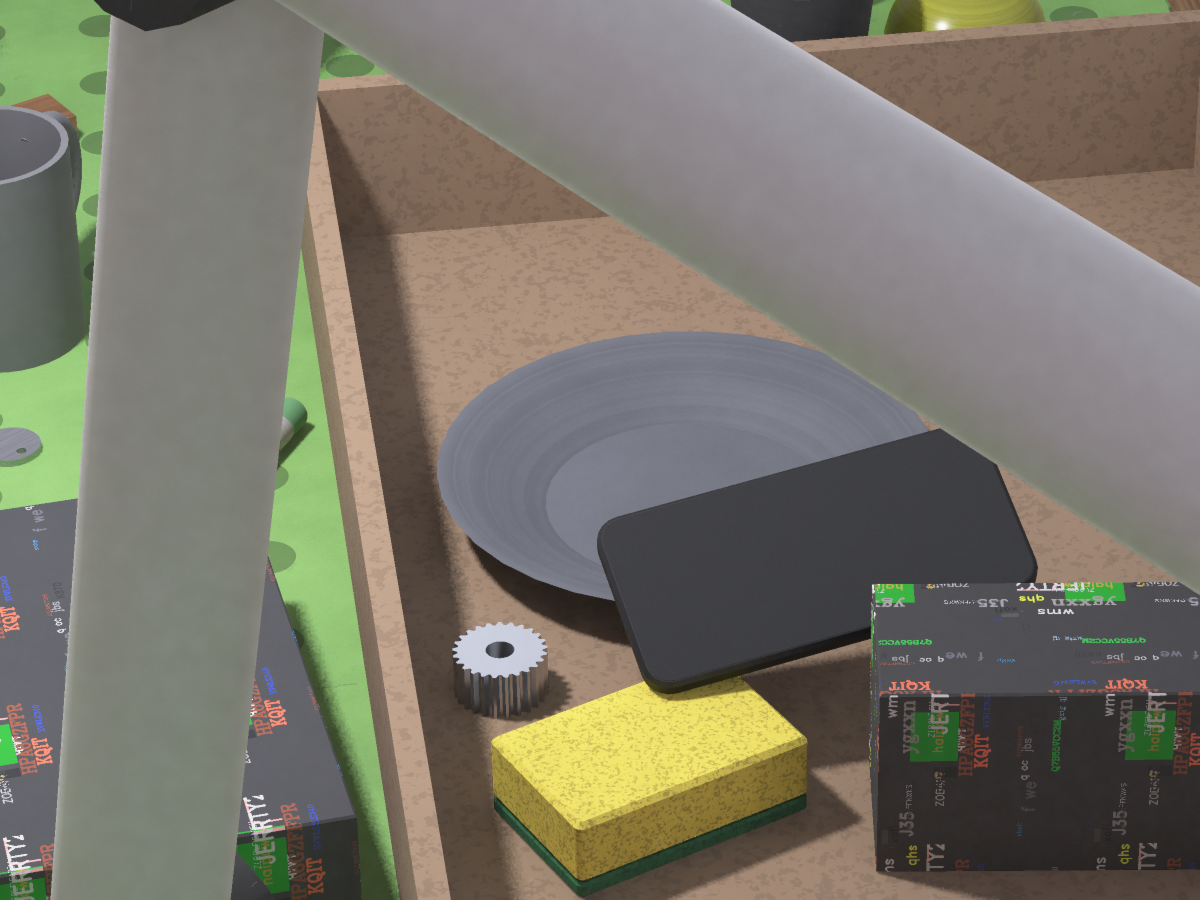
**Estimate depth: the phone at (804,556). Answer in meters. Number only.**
1.57

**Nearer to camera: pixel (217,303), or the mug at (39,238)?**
pixel (217,303)

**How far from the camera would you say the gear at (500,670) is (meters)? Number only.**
1.59

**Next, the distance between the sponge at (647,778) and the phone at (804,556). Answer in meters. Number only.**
0.11

